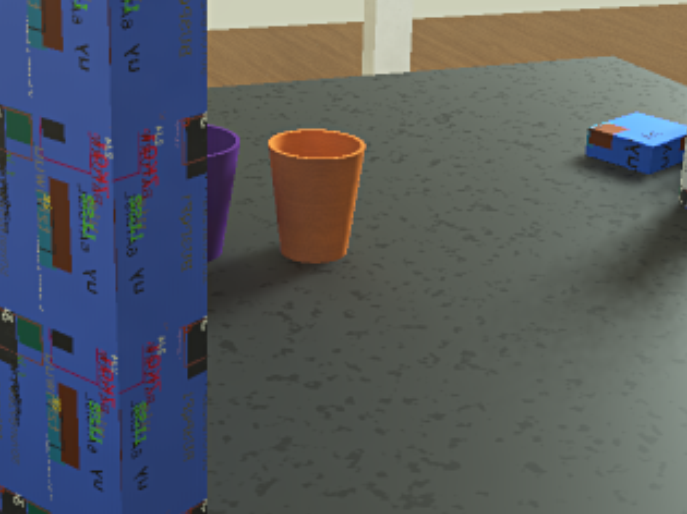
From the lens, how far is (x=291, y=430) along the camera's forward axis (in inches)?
29.10

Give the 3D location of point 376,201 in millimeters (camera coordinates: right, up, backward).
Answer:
(26, 45, -1077)

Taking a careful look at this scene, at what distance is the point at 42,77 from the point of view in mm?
551

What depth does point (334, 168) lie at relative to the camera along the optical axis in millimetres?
921

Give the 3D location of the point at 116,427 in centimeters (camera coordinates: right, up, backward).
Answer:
(-9.6, -7.3, -58.7)

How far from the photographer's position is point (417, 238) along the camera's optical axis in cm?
100.5

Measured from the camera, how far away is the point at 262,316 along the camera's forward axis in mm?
871

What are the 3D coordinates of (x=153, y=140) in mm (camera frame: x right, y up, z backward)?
(-77, 48, -554)

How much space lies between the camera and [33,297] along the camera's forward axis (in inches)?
23.51

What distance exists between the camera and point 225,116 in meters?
1.276

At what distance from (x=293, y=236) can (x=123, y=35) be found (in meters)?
0.433

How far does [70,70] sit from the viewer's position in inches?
21.23

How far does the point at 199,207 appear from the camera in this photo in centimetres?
58.7
